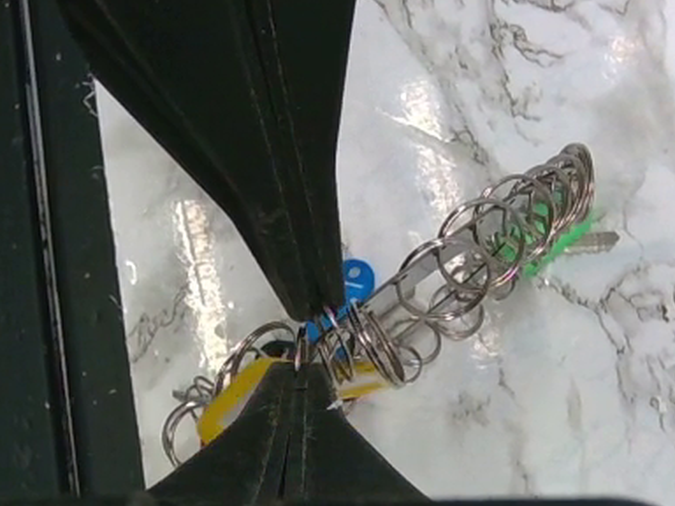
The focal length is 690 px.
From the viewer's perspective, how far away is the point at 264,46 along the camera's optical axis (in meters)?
0.11

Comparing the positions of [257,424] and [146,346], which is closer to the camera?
[257,424]

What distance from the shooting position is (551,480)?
272 mm

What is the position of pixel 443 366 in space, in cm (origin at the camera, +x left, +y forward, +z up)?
(-4.4, 28.8, -4.8)

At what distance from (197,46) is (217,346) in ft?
0.71

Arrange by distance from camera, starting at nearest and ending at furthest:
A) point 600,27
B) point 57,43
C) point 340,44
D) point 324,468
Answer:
1. point 324,468
2. point 340,44
3. point 600,27
4. point 57,43

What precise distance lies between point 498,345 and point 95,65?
0.658ft

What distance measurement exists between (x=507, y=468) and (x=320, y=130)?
202 millimetres

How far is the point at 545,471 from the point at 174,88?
0.757ft

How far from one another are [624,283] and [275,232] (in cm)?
20.8

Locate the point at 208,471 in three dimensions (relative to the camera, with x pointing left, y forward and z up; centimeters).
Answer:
(1.6, 8.6, -2.8)

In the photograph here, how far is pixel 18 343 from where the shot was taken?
0.31 metres

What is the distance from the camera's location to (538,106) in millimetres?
313

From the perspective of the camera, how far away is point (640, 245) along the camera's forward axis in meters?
0.29

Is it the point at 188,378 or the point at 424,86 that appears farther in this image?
the point at 424,86

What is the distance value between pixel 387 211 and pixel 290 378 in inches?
7.26

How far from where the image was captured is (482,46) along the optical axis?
323 millimetres

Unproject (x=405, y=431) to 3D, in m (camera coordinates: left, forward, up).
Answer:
(-0.028, 0.283, -0.074)

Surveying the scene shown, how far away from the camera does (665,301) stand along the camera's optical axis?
0.28 metres

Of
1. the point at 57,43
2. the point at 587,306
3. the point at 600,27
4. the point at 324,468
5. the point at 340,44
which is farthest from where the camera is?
the point at 57,43

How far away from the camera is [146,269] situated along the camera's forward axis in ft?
1.03

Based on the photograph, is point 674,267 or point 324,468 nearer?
point 324,468

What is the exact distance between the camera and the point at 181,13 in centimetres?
9.5
